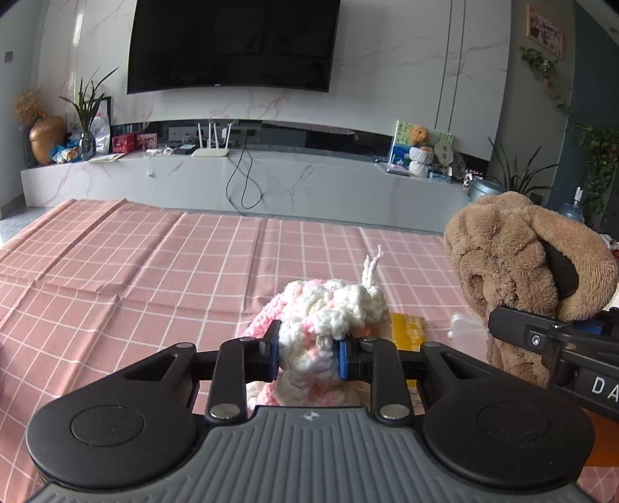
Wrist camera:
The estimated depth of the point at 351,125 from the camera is 1.545 m.
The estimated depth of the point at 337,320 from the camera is 0.112 m.
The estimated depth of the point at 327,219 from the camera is 1.572 m.
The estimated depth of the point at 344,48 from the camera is 1.295 m.
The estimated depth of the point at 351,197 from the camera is 1.507 m.
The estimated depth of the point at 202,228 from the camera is 0.480 m.
